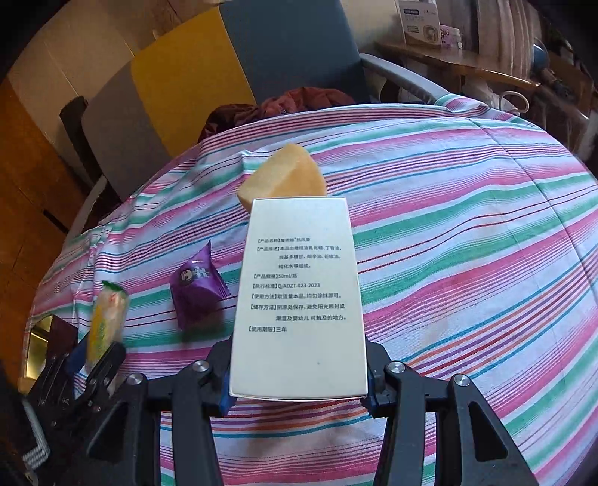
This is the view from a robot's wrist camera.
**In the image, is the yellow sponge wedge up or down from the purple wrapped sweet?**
Up

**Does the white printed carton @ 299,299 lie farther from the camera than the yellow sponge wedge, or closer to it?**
Closer

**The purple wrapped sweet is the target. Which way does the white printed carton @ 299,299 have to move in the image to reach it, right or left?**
Left

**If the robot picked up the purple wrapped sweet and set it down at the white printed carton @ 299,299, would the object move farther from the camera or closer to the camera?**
Closer

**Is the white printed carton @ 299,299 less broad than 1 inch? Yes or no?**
No

